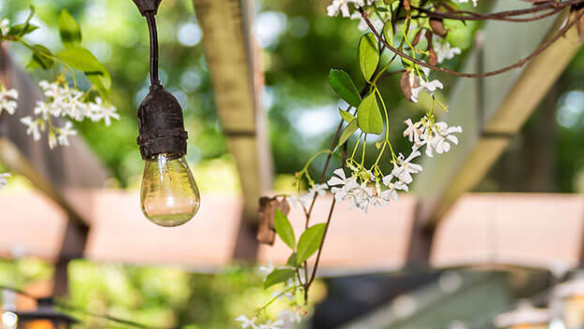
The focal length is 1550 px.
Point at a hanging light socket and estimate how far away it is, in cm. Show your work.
Pixel: (161, 125)
Opposite edges: (156, 84), (165, 155)
Apparent size = sqrt((165 - 156)**2 + (155 - 84)**2) = 72 px
Real size ~ 5.8 cm
Depth = focal length * real size / apparent size = 1550 * 5.8 / 72 = 124.9 cm
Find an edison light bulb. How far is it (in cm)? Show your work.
Pixel: (168, 191)
Opposite edges: (163, 154), (175, 226)
Apparent size = sqrt((175 - 163)**2 + (226 - 154)**2) = 73 px
Real size ~ 5.9 cm
Depth = focal length * real size / apparent size = 1550 * 5.9 / 73 = 125.3 cm
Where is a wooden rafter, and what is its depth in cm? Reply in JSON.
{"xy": [496, 96], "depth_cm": 185.0}
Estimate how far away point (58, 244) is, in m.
2.484
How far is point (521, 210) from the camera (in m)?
2.462
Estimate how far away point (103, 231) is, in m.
2.498
